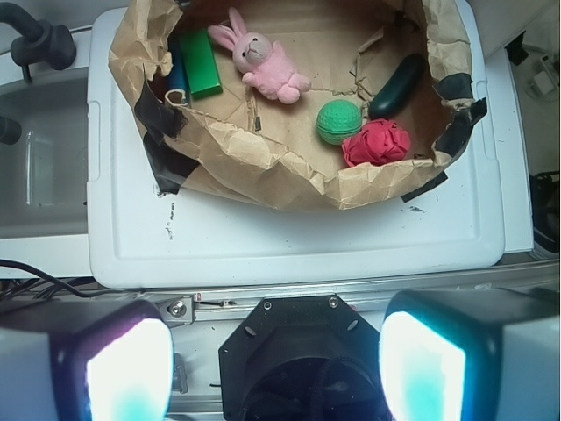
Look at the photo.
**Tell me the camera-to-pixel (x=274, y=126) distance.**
About 28.9 centimeters from the camera.

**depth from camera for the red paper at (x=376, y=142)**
Around 25.2 centimeters.

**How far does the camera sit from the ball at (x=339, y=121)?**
About 26.1 centimeters from the camera.

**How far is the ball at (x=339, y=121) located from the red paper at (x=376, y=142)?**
Roughly 3.8 centimeters.

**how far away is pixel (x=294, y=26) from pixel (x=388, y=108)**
Approximately 13.1 centimeters.

